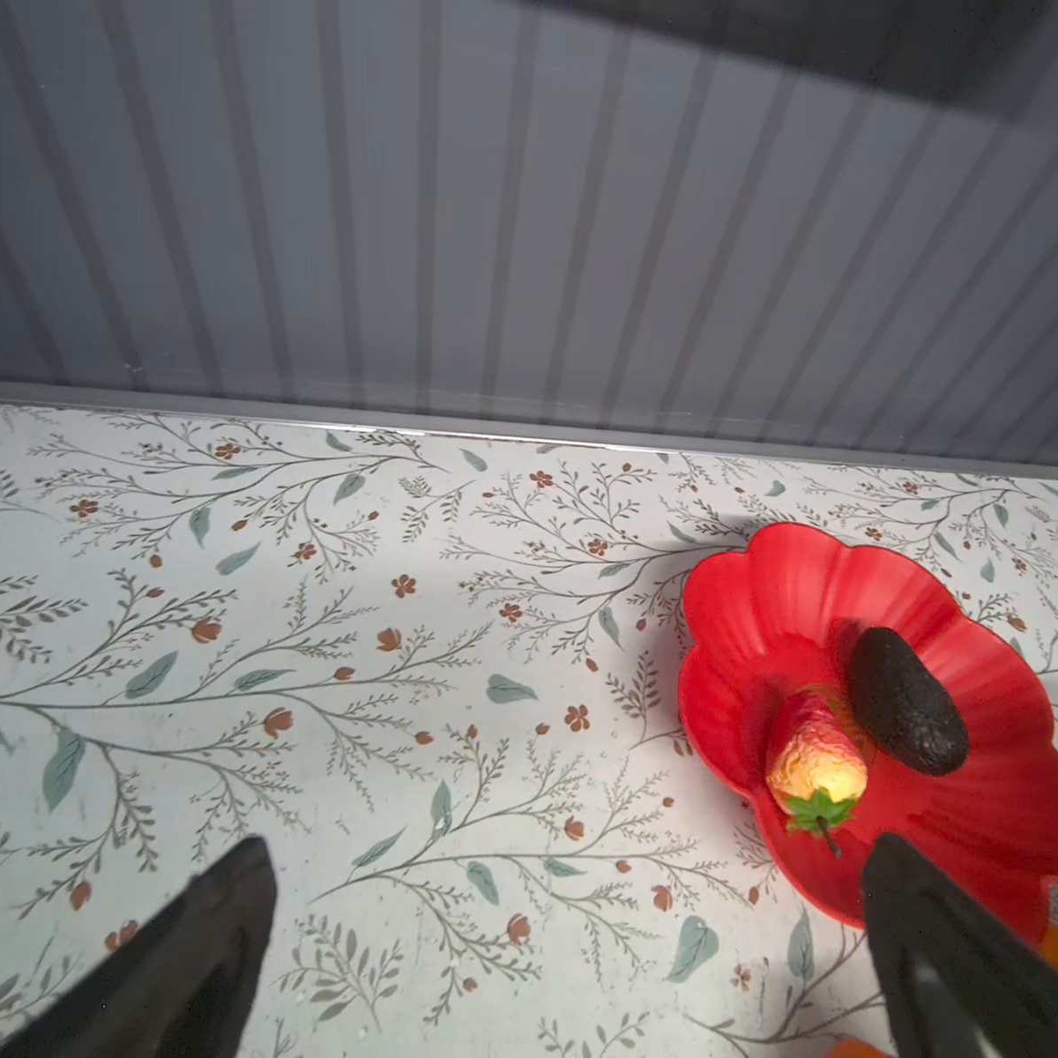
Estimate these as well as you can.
Seen from the camera, of the fruit bowl at 780,604 and the dark avocado at 897,699 the further one is the fruit bowl.
To fit around the dark avocado at 897,699, the fingers should spread fifty-two millimetres.
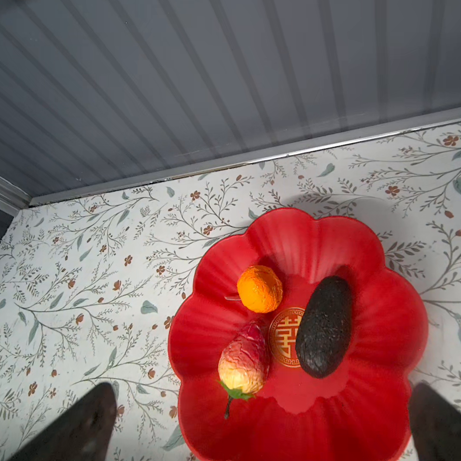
Seen from the camera, of the orange at 259,290 and the dark avocado at 323,337 the further one is the orange.
To fit around the orange at 259,290, the fingers should spread forty-nine millimetres.
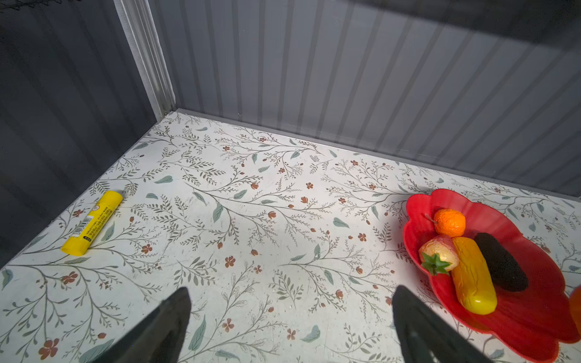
Seen from the camera, of the elongated yellow-orange fruit at 471,275 and the small orange at 448,218 the further one is the small orange.
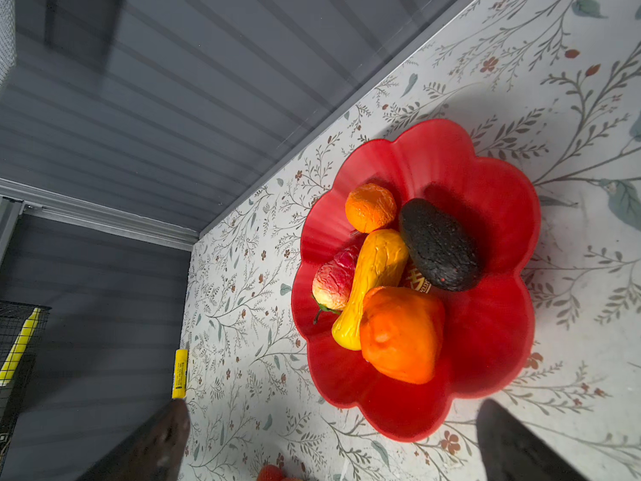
Seen from the camera, of the fruit bowl at 427,165 and the dark avocado at 438,242 the further one is the fruit bowl.
